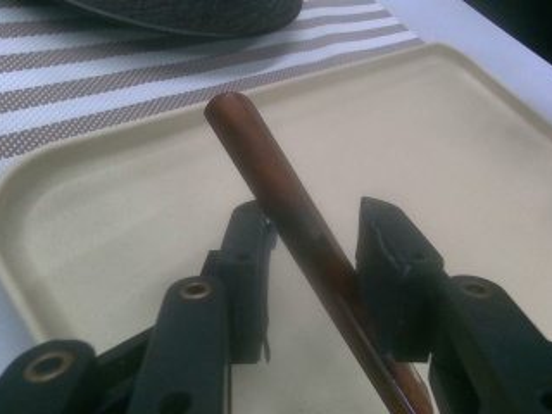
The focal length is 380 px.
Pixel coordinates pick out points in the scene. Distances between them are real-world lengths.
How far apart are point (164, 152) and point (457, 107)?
239 millimetres

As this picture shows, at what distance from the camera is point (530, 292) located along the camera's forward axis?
0.20 metres

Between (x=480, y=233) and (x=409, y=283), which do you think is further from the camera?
(x=480, y=233)

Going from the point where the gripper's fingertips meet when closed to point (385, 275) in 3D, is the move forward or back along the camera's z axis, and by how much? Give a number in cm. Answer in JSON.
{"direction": "back", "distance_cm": 3.4}

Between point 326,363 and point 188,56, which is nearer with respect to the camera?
point 326,363

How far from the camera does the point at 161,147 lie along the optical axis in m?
0.16

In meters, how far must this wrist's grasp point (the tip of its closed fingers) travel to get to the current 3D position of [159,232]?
0.06

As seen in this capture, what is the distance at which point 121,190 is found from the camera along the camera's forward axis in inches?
5.67

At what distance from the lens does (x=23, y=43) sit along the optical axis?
17.3 centimetres

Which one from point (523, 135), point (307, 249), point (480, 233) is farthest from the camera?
point (523, 135)

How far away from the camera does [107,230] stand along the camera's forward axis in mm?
133

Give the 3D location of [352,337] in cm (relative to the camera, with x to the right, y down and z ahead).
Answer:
(1.9, 3.3, 9.3)

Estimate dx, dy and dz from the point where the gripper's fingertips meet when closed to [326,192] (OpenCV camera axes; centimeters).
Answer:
(1.5, -1.5, 7.2)

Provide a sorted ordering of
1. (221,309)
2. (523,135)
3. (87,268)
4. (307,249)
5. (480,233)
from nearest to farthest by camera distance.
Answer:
1. (221,309)
2. (307,249)
3. (87,268)
4. (480,233)
5. (523,135)

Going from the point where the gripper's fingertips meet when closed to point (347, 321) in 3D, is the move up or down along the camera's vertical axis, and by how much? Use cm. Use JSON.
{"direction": "down", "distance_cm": 2.1}

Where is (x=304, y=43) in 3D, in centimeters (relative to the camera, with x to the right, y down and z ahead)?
(2.0, -11.7, 26.9)

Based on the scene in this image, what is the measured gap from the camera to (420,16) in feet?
1.30

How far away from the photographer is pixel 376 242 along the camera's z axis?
84 millimetres

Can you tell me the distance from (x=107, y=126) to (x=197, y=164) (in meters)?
0.04

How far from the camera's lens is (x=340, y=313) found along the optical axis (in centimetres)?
9.2

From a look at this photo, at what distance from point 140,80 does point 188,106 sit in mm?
27

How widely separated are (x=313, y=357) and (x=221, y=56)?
0.576 ft

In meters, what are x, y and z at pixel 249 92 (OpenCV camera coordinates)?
(-0.014, -0.059, 0.193)

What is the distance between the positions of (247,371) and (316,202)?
0.08 meters

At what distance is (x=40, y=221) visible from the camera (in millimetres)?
126

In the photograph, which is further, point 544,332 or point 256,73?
point 256,73

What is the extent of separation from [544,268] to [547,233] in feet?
0.11
